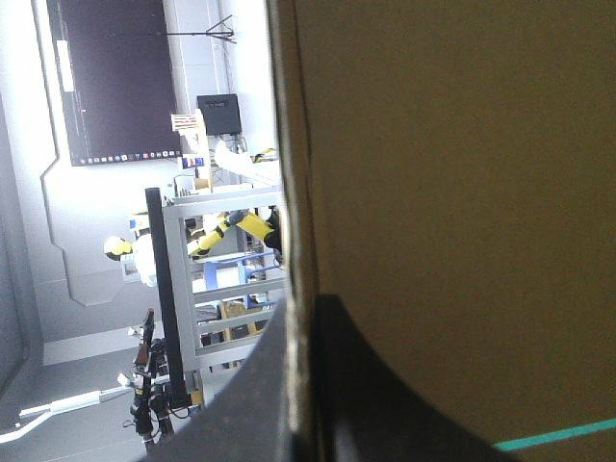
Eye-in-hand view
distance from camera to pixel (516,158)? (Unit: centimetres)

17.6cm.

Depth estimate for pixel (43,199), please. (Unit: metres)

4.808m.

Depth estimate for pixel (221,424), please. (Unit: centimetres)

6.8cm.

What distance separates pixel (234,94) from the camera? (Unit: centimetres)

527.1cm.

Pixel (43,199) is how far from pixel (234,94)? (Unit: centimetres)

222.3cm.

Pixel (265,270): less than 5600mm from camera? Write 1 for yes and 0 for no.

1

